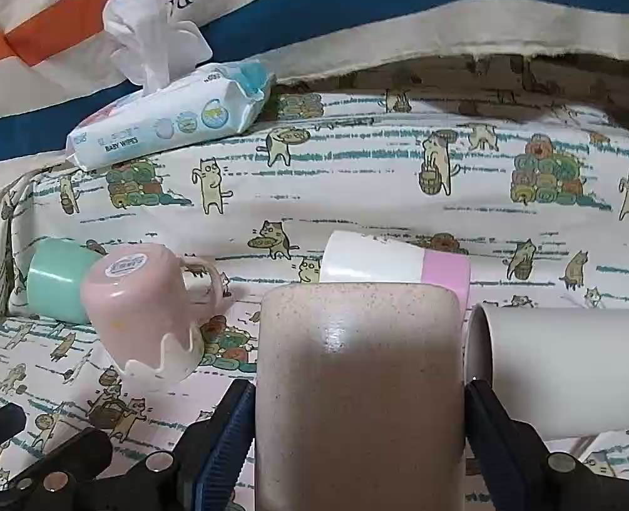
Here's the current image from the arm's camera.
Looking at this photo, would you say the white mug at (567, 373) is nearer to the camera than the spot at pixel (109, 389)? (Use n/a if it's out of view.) yes
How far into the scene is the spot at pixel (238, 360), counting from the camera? Depth: 0.292 m.
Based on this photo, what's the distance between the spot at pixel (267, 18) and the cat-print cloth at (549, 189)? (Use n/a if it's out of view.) 0.312 m or so.
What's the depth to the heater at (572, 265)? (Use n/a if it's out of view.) n/a
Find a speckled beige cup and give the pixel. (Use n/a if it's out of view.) (359, 445)
